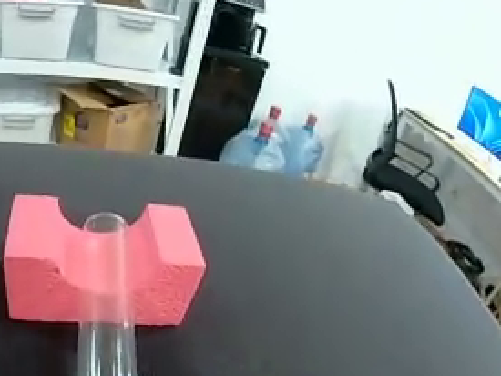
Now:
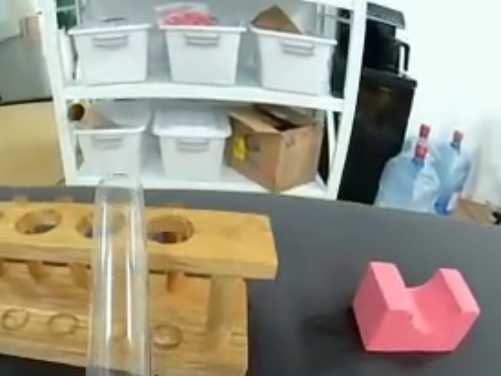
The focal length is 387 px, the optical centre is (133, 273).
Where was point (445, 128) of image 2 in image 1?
[298, 111]
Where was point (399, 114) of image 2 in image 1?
[247, 94]
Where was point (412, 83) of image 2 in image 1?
[264, 64]
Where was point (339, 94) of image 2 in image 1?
[179, 70]
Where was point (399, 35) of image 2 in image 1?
[258, 18]
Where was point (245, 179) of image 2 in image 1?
hidden
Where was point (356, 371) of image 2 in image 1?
out of view
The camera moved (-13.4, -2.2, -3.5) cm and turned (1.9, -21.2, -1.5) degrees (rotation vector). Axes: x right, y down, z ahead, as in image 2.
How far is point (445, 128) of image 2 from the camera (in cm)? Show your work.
Match in image 1: (298, 111)
Lens distortion: too large to triangulate
Estimated depth ≈ 148.8 cm
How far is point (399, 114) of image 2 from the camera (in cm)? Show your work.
Match in image 1: (247, 94)
Lens distortion: too large to triangulate
Estimated depth ≈ 128.2 cm
